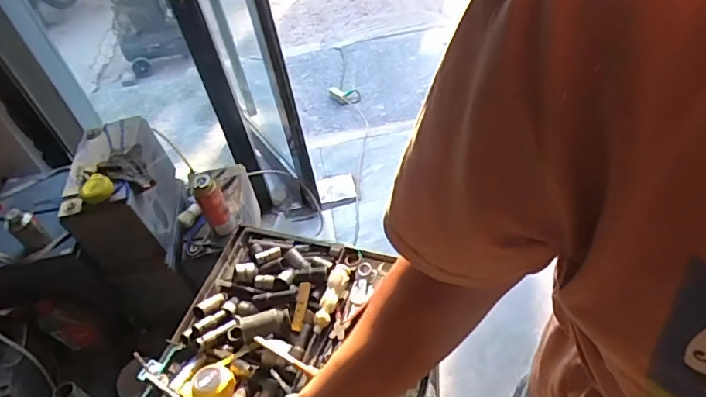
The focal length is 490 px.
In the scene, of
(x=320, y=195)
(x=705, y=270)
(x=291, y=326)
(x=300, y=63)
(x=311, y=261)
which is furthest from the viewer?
(x=300, y=63)

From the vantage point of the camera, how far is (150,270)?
1.256 meters

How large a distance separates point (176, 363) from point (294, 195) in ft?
3.769

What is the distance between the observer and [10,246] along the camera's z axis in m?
1.201

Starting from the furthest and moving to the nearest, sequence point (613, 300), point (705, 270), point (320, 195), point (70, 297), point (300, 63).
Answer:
point (300, 63) > point (320, 195) > point (70, 297) > point (613, 300) > point (705, 270)

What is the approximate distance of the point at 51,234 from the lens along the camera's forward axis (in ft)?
3.944

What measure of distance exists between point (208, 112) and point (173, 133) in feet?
0.709

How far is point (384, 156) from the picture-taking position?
2058 millimetres

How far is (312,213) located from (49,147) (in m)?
0.897

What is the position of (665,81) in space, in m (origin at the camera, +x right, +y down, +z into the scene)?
(0.106, -0.040, 0.166)

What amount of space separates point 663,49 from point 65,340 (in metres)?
1.445

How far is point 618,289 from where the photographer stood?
0.715 feet

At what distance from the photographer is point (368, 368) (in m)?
0.433

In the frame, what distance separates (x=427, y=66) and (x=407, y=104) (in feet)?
1.042

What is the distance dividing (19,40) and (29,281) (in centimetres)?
70.2

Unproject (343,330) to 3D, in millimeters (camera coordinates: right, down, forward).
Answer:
(-15, 211, 780)

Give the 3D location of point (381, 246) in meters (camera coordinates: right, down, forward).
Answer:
(0.102, 0.175, 1.761)

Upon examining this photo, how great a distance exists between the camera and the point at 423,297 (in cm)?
42.1

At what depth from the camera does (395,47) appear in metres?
2.729

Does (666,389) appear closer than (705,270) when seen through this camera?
No

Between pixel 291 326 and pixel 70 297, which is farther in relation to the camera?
pixel 70 297

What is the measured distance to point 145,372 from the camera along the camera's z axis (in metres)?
0.745
